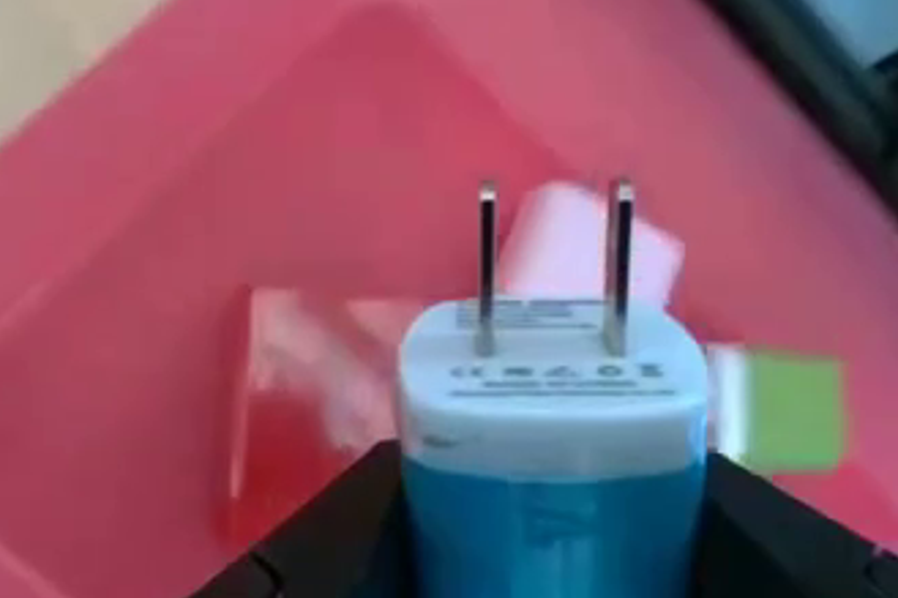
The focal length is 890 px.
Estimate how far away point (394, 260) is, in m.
0.231
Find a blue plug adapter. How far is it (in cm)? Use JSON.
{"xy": [555, 386], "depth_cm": 8.5}
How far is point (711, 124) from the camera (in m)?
0.259
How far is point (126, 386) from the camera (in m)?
0.206
